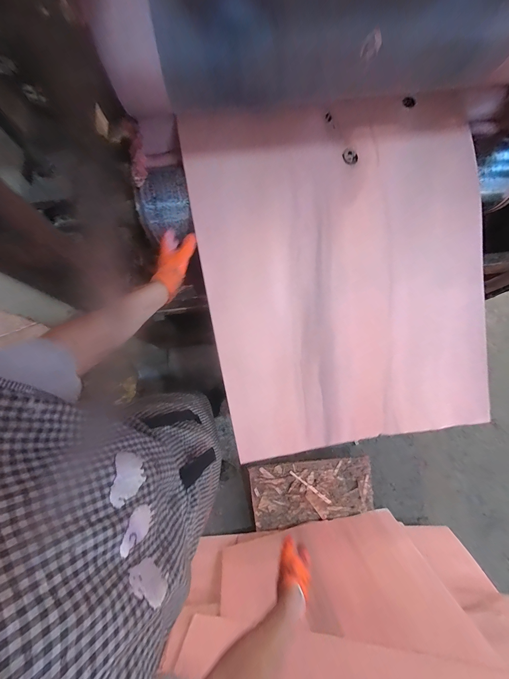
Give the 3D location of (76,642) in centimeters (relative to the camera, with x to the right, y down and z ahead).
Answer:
(-11.8, 20.2, 16.1)

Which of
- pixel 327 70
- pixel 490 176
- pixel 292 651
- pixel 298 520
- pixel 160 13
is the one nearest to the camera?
pixel 160 13

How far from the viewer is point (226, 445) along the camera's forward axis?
1.340 meters

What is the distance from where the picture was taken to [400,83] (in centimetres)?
64.4

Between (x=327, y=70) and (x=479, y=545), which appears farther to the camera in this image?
(x=479, y=545)

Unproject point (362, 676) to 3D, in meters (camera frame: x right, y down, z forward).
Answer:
(0.316, 0.984, 0.709)

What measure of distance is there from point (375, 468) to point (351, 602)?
2.020ft

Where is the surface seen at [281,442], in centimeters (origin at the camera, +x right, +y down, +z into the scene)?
(9.1, 34.1, 80.2)

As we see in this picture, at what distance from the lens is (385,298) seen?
74.6 centimetres

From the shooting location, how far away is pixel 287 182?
68.5cm

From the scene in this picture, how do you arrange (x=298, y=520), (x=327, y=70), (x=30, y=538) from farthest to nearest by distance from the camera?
(x=298, y=520) > (x=327, y=70) > (x=30, y=538)

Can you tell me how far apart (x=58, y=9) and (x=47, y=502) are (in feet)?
3.774

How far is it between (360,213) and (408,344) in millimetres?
427

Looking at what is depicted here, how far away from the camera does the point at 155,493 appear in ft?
0.946

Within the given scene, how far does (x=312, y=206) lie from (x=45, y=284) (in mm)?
750

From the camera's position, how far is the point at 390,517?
3.590 feet

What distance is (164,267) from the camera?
53.7cm

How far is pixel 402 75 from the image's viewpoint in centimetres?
63.3

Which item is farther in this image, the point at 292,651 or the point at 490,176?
the point at 292,651

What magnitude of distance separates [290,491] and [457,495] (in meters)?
1.014

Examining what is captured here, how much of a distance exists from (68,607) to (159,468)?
0.146 meters

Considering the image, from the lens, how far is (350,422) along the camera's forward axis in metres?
0.777

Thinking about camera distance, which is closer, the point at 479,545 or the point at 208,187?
the point at 208,187
